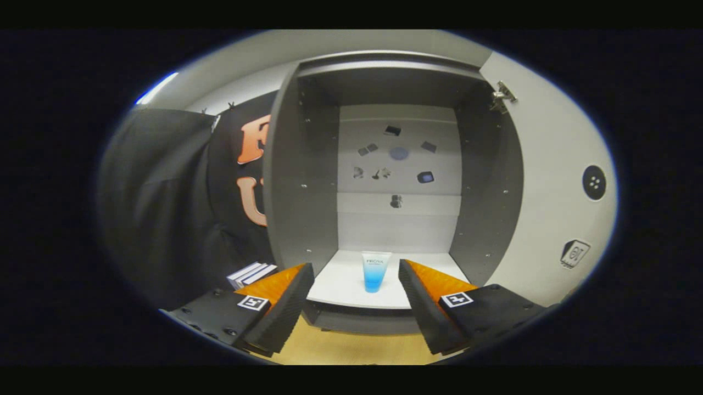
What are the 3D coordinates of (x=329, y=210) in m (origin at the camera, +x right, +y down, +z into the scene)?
(-0.070, 0.019, 0.477)

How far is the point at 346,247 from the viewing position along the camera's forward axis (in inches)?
21.95

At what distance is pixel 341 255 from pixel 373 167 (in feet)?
1.02

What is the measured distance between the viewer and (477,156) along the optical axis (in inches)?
13.84

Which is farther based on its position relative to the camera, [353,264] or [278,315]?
[353,264]

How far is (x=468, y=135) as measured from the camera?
384mm

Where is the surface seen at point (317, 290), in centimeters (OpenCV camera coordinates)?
(-8.2, 21.1, 33.9)

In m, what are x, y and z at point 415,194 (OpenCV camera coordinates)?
(0.170, -0.033, 0.495)

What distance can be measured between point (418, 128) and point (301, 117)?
342mm

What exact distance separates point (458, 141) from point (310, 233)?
1.653 ft

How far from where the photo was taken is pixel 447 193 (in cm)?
47.8

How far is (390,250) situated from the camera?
53.4 centimetres

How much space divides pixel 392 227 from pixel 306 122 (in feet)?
1.29

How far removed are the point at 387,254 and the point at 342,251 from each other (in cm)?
25.0

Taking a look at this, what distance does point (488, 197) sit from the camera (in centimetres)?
30.9

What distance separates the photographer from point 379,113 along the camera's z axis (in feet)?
1.56

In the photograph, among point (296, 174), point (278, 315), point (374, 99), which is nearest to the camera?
point (278, 315)

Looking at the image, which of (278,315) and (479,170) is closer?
(278,315)

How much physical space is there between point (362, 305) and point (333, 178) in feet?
1.22

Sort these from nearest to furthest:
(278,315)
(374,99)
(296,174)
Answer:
(278,315) → (296,174) → (374,99)

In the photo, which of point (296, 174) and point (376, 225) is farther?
point (376, 225)

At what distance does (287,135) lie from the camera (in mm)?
261

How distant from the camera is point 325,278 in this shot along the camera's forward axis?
386mm
